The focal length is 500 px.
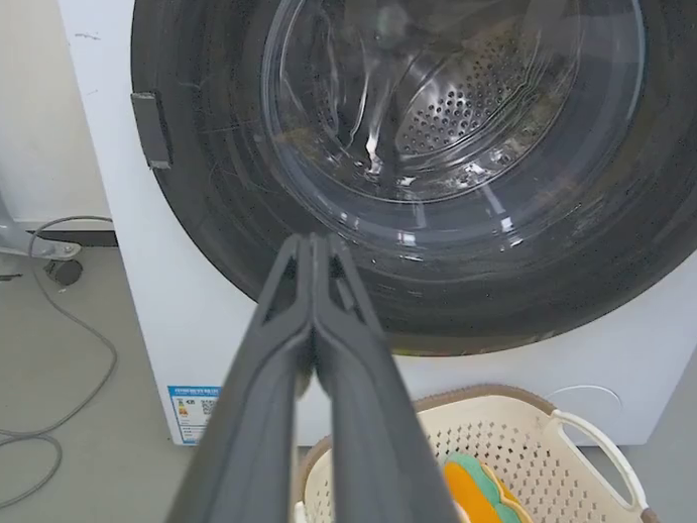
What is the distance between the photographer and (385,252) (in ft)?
1.603

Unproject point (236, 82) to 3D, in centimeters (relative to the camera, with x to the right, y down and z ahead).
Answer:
(-9.3, -14.6, 38.7)

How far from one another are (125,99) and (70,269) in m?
0.751

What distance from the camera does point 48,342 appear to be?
0.858 m

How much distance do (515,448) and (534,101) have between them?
0.384 meters

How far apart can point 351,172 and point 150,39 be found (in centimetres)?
21.7

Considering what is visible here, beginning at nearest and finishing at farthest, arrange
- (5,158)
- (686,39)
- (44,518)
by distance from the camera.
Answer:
(686,39) < (44,518) < (5,158)

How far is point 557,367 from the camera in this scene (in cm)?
56.6

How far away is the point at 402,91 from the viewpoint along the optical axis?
1.458 feet

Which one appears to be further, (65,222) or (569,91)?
(65,222)

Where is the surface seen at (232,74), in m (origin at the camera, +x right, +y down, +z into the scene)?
(-0.095, -0.151, 0.382)

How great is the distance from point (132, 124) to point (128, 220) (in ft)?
0.324

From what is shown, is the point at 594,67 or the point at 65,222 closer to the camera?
the point at 594,67

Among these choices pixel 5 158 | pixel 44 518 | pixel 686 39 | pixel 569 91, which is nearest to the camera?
pixel 686 39

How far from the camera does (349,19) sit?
15.56 inches

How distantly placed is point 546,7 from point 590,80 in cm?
7.8

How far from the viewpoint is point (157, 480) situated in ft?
2.129

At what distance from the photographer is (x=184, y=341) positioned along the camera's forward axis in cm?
54.6

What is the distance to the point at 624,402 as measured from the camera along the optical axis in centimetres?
60.3

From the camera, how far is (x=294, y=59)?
15.87 inches

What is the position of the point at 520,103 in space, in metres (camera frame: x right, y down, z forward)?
(0.159, -0.146, 0.451)

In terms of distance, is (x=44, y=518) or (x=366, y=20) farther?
(x=44, y=518)

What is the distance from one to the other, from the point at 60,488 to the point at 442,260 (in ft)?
1.883
